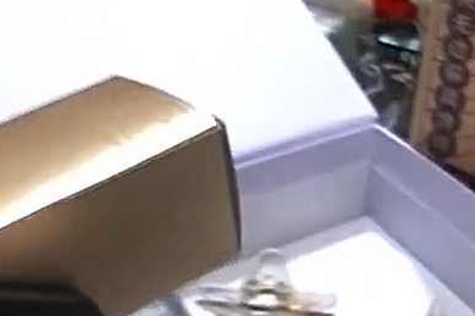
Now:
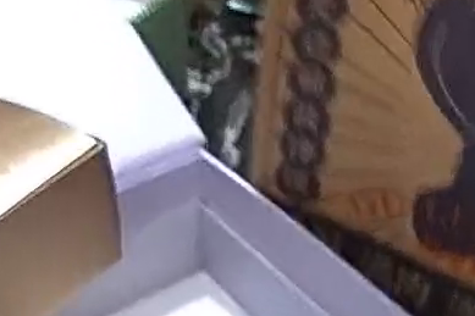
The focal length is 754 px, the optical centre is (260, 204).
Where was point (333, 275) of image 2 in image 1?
[463, 200]
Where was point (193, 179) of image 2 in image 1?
[365, 144]
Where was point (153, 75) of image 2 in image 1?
[340, 70]
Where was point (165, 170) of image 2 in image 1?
[350, 133]
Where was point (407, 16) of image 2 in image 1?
out of view
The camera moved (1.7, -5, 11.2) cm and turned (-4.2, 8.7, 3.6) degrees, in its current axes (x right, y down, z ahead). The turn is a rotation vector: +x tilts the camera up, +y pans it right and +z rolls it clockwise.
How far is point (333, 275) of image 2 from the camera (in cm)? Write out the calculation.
In image 1: (463, 200)
Lens distortion: too large to triangulate
Estimated depth ≈ 21.7 cm
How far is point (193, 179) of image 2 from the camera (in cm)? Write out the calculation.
In image 1: (365, 144)
Lens distortion: small
With the camera's turn undone = (365, 144) rotated by (4.2, -8.7, -3.6) degrees = (245, 86)
Parallax in y = 86 - 179 = -93 px
Pixels from centre = 86 - 204 = -118 px
Depth = (focal length · move down - pixels from centre · move ahead) / parallax = (754 · (-5) - (-118) · 11.2) / (-93) = (-3770 - (-1321.6)) / (-93) = -2448.4 / (-93) = 26.3 cm
